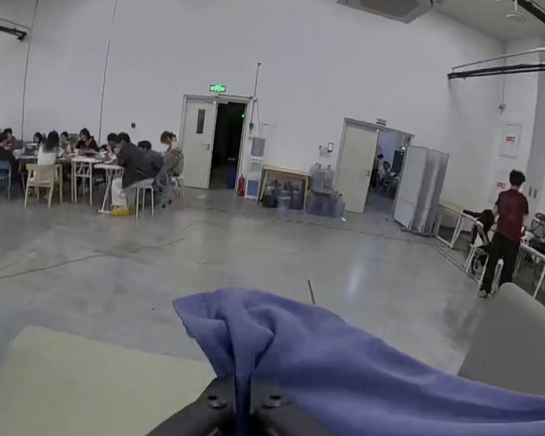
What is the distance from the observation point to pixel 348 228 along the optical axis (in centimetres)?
573.8

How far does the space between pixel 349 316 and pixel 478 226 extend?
10.652 ft

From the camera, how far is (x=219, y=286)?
8.960 feet

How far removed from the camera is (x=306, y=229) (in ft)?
16.953

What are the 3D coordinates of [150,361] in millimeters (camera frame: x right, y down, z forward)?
(-458, 540, 1026)

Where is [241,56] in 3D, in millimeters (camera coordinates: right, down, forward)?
(-603, -3548, 6207)

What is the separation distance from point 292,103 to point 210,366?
632.3cm

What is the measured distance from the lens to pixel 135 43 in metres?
5.898

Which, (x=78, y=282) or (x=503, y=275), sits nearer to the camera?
(x=78, y=282)

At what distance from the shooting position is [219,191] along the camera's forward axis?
700.9 centimetres

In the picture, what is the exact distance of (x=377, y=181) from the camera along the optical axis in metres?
7.549

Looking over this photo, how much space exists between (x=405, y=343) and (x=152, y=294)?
2143mm

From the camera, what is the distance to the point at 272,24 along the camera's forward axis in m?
6.042

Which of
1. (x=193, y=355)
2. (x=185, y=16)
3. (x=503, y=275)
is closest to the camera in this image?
(x=193, y=355)

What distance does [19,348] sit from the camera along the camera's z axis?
86.9 centimetres

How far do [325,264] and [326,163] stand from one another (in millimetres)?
3690

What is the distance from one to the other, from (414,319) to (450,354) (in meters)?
0.556

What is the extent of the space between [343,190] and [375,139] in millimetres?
1423

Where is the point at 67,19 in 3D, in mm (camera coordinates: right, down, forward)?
(-4778, -5016, 5475)

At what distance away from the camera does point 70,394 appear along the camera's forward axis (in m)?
0.760

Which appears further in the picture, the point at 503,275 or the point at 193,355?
the point at 503,275

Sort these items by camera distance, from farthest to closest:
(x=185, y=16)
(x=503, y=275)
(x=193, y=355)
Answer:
(x=185, y=16) > (x=503, y=275) > (x=193, y=355)

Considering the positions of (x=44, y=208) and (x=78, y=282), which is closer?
(x=78, y=282)
